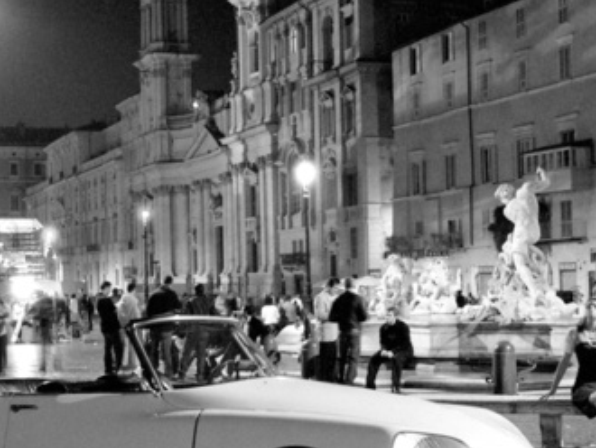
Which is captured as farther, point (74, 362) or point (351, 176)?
point (351, 176)

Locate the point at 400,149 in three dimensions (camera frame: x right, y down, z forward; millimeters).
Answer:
(4580, -3368, 66663)

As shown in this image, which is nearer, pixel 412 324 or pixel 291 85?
pixel 412 324

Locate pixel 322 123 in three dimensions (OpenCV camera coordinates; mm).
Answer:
(1212, -4988, 73747)

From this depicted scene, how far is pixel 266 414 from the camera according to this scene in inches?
301

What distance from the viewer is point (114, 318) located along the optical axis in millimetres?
20885

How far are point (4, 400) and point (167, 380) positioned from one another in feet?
3.16

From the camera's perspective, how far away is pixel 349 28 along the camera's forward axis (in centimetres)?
6991

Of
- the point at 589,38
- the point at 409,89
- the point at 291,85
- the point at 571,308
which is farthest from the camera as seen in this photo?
the point at 291,85

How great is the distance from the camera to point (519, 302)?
96.7 ft

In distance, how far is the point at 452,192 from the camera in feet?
205

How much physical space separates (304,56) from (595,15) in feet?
82.3

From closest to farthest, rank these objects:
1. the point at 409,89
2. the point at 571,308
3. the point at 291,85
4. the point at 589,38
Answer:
1. the point at 571,308
2. the point at 589,38
3. the point at 409,89
4. the point at 291,85

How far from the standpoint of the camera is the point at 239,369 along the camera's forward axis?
27.6 ft

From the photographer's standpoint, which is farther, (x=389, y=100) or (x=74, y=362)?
(x=389, y=100)

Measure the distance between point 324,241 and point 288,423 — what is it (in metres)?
65.7

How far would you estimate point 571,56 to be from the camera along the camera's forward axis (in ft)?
178

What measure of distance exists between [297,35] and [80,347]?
3940 cm

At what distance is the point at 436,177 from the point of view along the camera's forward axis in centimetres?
6391

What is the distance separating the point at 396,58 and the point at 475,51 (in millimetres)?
6238

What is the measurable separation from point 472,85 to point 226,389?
5358 centimetres

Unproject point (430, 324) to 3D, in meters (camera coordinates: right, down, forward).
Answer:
(2.60, 1.97, 29.24)

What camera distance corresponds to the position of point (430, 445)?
7.49m
